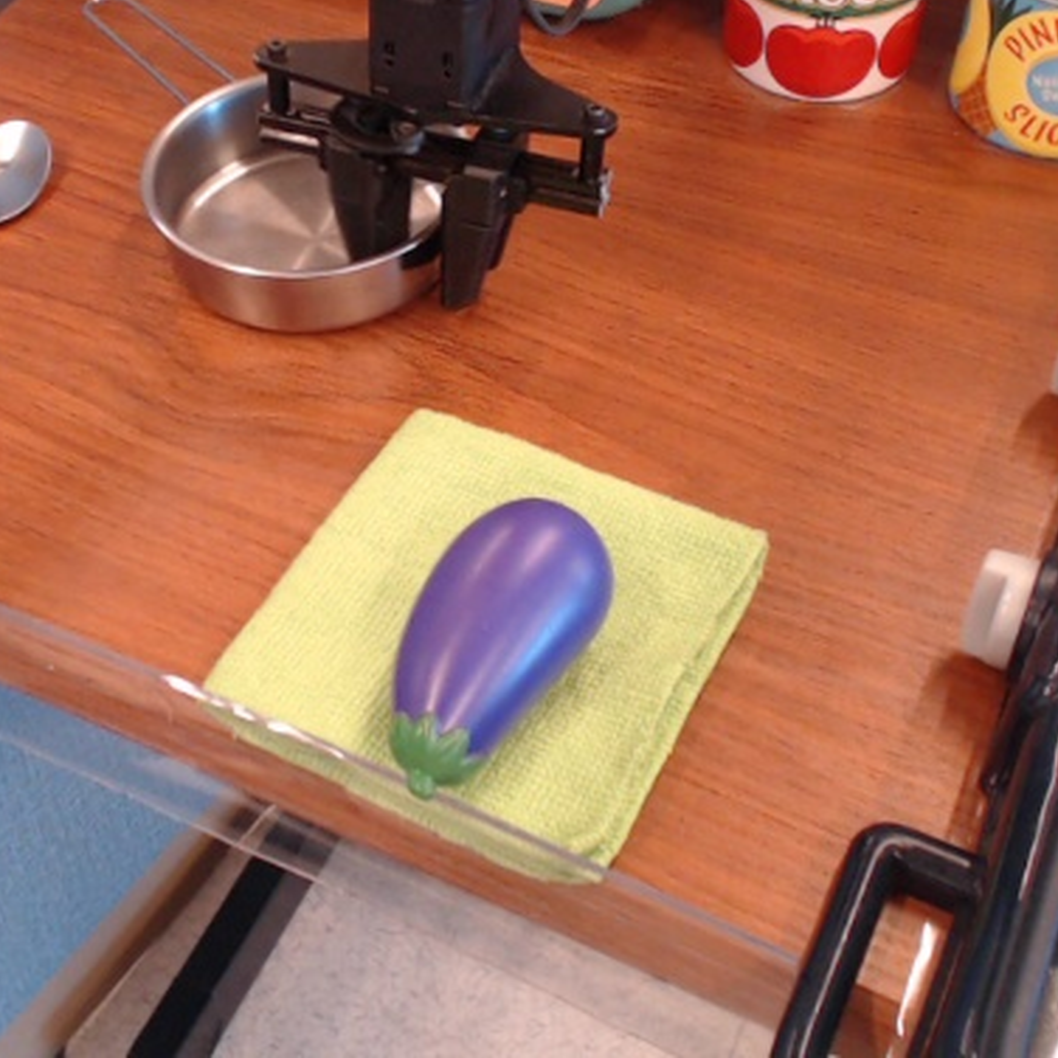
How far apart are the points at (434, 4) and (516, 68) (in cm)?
4.2
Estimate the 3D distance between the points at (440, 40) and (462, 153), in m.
0.04
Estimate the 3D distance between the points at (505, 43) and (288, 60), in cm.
6.0
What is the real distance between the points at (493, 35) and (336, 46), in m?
0.05
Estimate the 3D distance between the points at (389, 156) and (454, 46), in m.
0.05
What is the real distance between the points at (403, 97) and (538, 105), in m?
0.04
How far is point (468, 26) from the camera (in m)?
0.44
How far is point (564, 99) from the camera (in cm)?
46.3
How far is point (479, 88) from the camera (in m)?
0.47
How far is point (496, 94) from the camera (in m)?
0.47
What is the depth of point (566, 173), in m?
0.47
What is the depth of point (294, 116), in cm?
48.8
